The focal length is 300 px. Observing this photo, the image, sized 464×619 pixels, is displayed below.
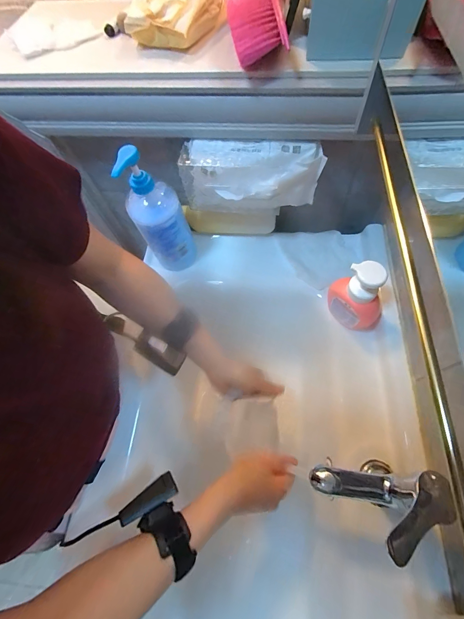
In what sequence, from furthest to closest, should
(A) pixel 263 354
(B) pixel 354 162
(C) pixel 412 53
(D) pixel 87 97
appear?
1. (A) pixel 263 354
2. (B) pixel 354 162
3. (D) pixel 87 97
4. (C) pixel 412 53

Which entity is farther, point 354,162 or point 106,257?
point 354,162

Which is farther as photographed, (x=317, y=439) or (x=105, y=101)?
(x=317, y=439)

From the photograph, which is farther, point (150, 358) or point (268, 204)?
point (268, 204)

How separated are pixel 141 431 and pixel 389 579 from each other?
16.10 inches

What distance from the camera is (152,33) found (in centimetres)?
40.7

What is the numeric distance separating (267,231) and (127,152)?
30.7 cm

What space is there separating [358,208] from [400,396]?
365mm

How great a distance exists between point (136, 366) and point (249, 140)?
44.3 centimetres

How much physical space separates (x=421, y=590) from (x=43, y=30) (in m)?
0.985

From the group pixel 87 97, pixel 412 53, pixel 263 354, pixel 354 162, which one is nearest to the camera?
pixel 412 53

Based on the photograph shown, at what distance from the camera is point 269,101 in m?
0.406

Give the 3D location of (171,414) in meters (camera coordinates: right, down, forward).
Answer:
(-0.106, 0.183, 0.562)

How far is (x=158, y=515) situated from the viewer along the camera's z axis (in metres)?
0.382

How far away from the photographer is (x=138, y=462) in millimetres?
530

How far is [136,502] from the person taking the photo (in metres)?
0.387

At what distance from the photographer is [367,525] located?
452mm

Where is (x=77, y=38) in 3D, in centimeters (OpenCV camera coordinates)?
(-26.2, -46.2, 47.5)

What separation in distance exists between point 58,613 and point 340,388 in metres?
0.443

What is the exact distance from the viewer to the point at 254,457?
453 mm

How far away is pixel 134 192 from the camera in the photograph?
46.9 cm

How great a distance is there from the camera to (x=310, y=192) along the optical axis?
50.7 centimetres

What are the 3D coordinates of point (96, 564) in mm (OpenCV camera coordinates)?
(-131, 247, 325)
